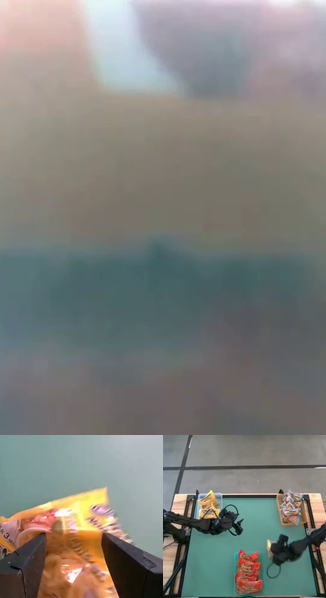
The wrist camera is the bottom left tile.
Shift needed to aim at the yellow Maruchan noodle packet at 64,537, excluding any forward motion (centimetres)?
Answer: left: 1.0cm / up: 0.4cm
